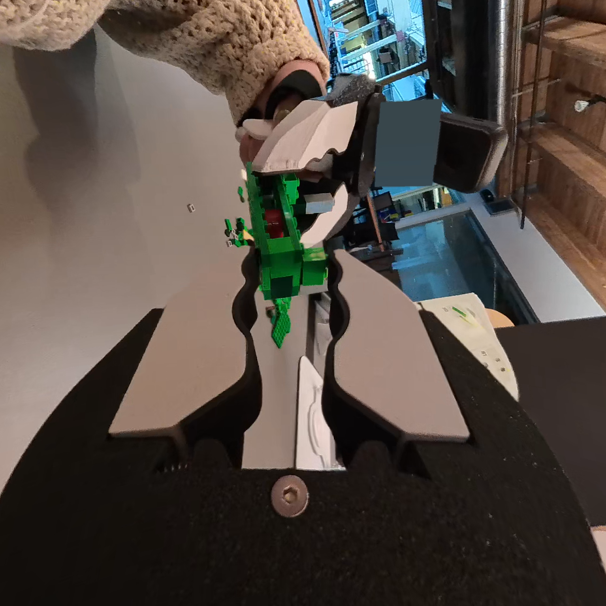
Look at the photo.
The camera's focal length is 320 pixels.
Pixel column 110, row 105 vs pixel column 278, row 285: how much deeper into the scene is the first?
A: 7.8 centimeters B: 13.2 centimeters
B: 13.2 centimeters
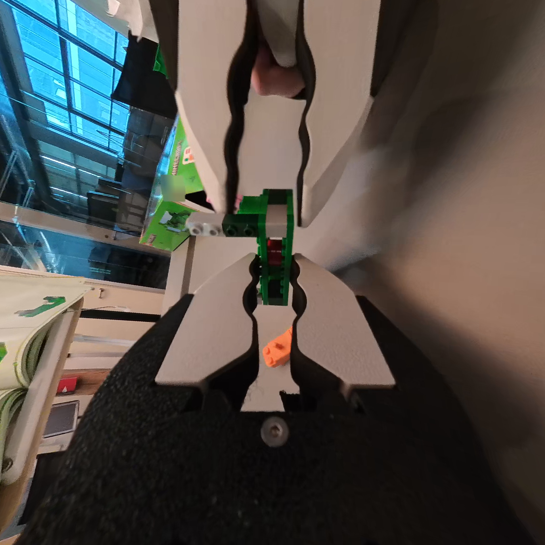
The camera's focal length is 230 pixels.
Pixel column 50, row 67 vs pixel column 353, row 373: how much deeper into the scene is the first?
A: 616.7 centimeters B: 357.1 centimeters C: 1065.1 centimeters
B: 357.1 centimeters
